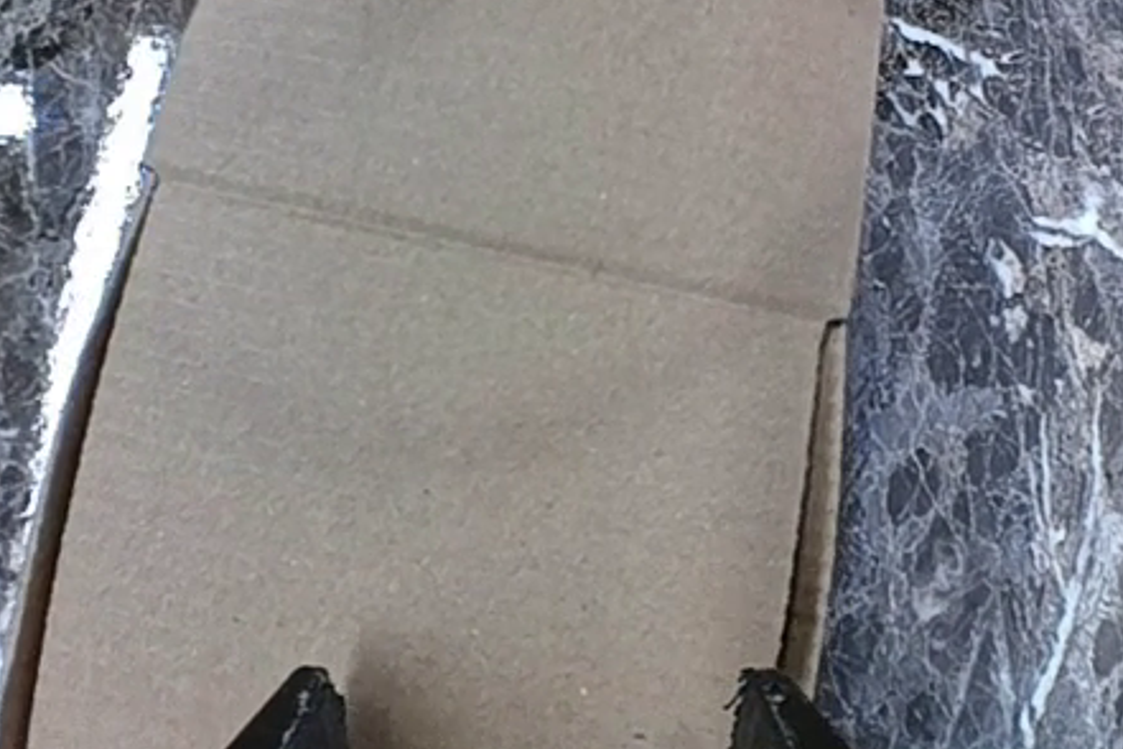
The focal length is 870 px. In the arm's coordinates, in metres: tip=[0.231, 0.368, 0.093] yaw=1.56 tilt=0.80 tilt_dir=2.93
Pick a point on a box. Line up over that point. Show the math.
Box: at (464, 426)
Where the gripper would land: (531, 703)
Error right in the image ≈ -0.009 m
Error up in the image ≈ 0.035 m
Image right, in the arm's axes = (cos(yaw), sin(yaw)) = (cos(1.56), sin(1.56)) = (0.011, 1.000)
Image up, in the arm's axes = (-sin(yaw), cos(yaw)) = (-1.000, 0.011)
Move = error right · image right + error up · image up = -0.009 · (0.011, 1.000) + 0.035 · (-1.000, 0.011) = (-0.035, -0.009) m
Goal = tip + move = (0.231, 0.368) + (-0.035, -0.009) = (0.196, 0.359) m
Distance to move = √((-0.035)² + (-0.009)²) = 0.036 m
Lined up before the move (within 0.02 m)? 0.036 ≥ 0.02, so no
